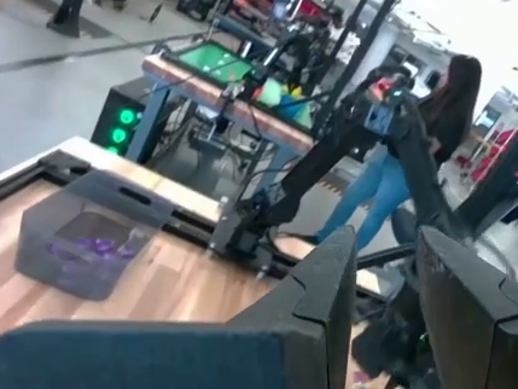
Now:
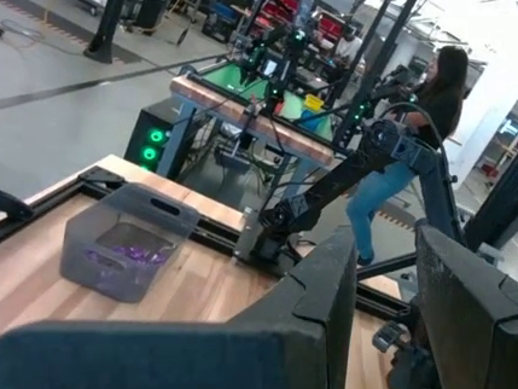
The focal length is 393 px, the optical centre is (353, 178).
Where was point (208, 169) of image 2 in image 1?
[181, 153]
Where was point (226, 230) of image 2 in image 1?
[201, 221]
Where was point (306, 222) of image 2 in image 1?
[284, 213]
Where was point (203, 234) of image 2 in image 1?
[176, 226]
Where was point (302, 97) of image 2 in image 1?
[281, 82]
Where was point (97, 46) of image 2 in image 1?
[62, 18]
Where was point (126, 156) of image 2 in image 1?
[93, 138]
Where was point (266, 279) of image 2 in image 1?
[243, 273]
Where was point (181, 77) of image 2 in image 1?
[154, 56]
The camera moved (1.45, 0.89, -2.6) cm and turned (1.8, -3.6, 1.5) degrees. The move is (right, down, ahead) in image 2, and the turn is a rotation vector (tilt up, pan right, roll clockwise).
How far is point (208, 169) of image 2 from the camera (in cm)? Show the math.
Match in image 1: (181, 153)
Lens distortion: small
Corrected for the turn = (181, 153) rotated by (-1.8, 3.6, -1.5) degrees = (209, 170)
Disparity in x = 209 - 208 = 1 px, too small to triangulate
Depth by eye ≈ 273.8 cm
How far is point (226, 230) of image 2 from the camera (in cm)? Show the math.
Match in image 1: (201, 221)
Lens distortion: small
Corrected for the turn = (201, 221) rotated by (-1.8, 3.6, -1.5) degrees = (230, 236)
Disparity in y = 236 - 230 = 6 px, too small to triangulate
Depth by eye ≈ 82.9 cm
